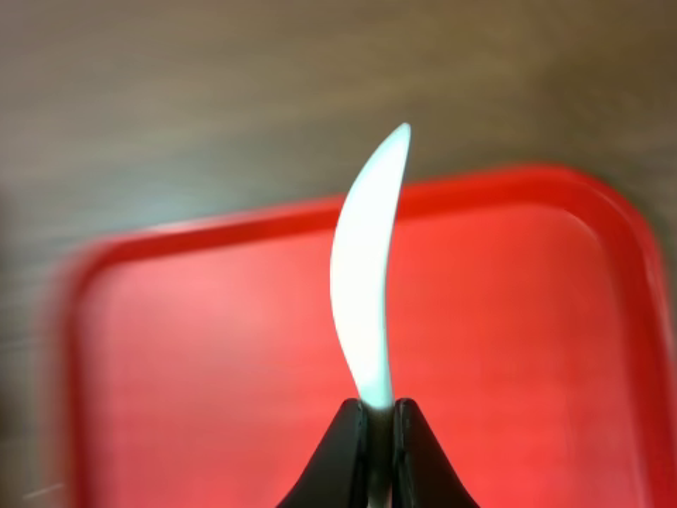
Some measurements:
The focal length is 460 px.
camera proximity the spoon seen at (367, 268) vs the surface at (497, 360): The spoon seen at (367, 268).
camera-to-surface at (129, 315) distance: 26.8 cm.
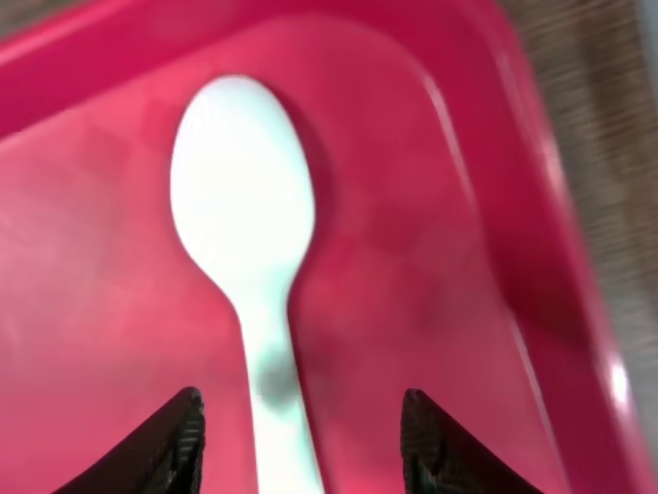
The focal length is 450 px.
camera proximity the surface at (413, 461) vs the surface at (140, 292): The surface at (413, 461).
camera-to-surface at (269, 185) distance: 10.5 cm.
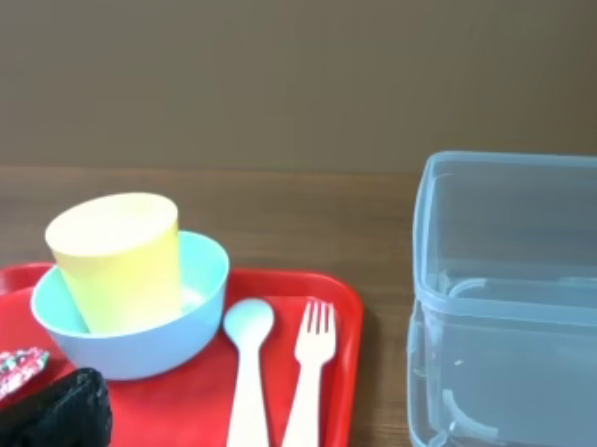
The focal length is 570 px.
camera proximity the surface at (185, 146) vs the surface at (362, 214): The surface at (362, 214).
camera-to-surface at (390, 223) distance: 52.7 cm.
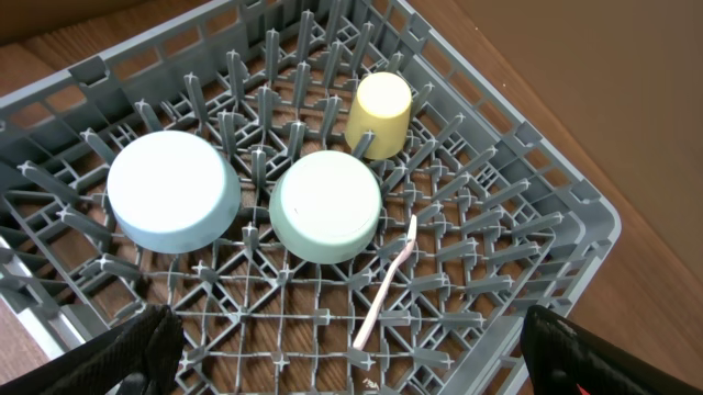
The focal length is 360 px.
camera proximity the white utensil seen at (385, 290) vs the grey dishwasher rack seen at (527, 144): The white utensil.
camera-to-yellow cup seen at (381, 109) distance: 37.0 cm.
